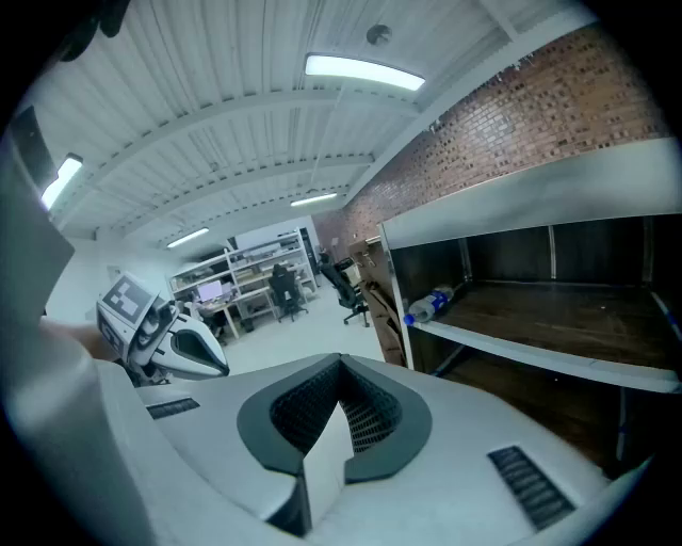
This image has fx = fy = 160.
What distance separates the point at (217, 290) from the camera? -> 5.68 meters.
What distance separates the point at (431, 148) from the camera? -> 3.01 meters.
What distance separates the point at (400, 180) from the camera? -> 4.44 meters.
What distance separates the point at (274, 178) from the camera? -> 5.08 meters.
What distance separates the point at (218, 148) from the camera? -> 2.65 meters.
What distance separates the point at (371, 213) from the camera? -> 6.61 meters.
